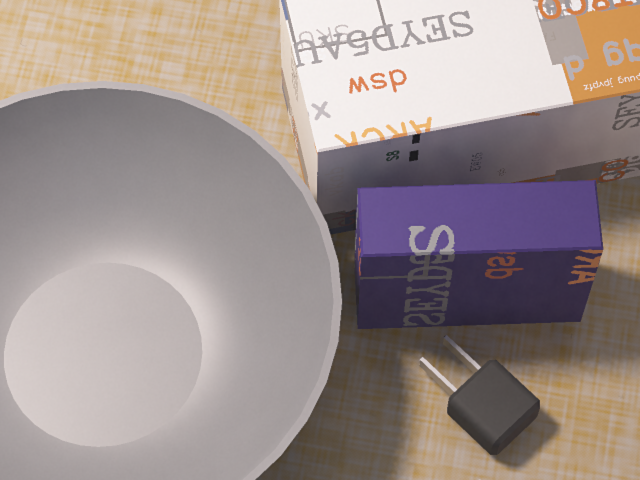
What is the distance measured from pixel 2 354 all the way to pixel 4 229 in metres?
0.048

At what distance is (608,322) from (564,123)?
8.2 cm

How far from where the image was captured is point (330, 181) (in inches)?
28.40

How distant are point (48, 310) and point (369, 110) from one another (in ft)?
0.482

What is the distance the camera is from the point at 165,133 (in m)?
0.740

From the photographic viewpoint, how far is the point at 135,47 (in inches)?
31.48

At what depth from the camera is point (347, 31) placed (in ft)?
2.359

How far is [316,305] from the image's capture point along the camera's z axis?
27.85 inches

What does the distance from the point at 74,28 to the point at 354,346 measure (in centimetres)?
18.0

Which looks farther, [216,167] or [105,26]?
[105,26]

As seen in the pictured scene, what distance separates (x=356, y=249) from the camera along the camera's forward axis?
0.729 metres

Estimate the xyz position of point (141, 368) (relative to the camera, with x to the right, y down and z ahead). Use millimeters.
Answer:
(-67, 48, 735)

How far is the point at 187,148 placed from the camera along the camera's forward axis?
2.429ft

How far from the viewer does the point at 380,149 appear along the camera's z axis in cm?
70.7

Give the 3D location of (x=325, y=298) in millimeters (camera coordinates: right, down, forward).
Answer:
(2, 21, 701)

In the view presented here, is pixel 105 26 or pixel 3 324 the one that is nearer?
pixel 3 324
